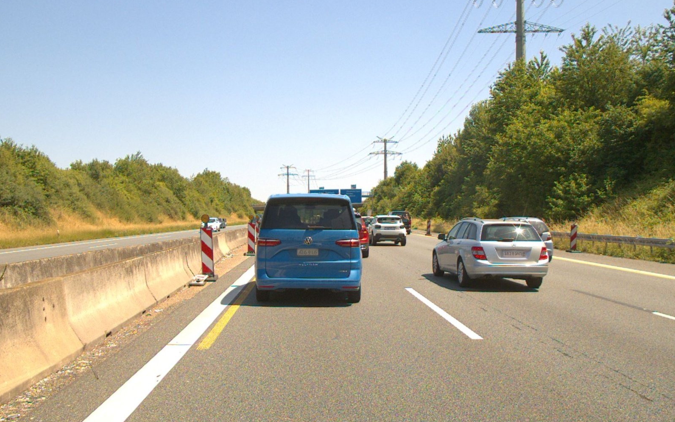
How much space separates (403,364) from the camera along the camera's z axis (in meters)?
7.26

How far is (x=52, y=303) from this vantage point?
6.95 m

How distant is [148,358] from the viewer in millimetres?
7249

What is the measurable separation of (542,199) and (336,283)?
3686 centimetres

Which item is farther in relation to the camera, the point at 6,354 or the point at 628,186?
the point at 628,186

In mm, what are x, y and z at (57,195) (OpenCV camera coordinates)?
(-30973, -1652, 75226)

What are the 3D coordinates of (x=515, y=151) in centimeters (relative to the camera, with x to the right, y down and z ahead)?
(1302, -418, 5042)

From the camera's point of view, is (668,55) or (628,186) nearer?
(628,186)

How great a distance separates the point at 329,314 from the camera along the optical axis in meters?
10.8

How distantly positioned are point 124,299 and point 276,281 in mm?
2642

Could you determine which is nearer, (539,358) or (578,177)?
(539,358)

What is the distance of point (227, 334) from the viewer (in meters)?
8.78

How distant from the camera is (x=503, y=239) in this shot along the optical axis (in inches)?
554

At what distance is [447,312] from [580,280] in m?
6.78

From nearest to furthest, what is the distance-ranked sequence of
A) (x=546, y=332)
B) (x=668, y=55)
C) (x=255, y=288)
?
(x=546, y=332)
(x=255, y=288)
(x=668, y=55)

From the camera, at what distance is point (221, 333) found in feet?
29.1

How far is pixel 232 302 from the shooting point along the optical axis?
39.4 feet

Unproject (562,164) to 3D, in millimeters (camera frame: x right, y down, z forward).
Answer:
(14768, -2931, 45393)

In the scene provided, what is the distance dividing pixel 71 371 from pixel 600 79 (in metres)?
50.3

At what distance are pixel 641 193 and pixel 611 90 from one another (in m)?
15.0

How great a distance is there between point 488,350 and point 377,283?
25.1ft

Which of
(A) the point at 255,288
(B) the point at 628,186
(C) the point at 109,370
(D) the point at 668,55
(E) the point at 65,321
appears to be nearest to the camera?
(C) the point at 109,370

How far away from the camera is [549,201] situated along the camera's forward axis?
147 feet
